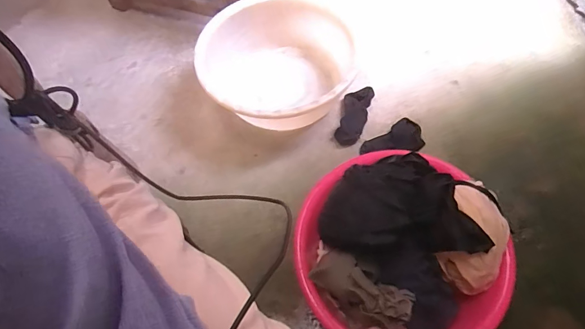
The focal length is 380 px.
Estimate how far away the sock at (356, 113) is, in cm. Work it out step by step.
Endpoints: (364, 87), (346, 147)
Real span ≈ 14.3 cm
Span in pixels = √((364 − 346)² + (147 − 87)²) = 63 px
Distance = focal length × real span ÷ span in pixels = 380 × 14.3 ÷ 63 = 86.3 cm
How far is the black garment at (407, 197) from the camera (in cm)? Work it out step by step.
Endpoints: (326, 199), (496, 202)
Real span ≈ 26.2 cm
Span in pixels = √((496 − 326)² + (202 − 199)²) = 170 px
Distance = focal length × real span ÷ span in pixels = 380 × 26.2 ÷ 170 = 58.6 cm
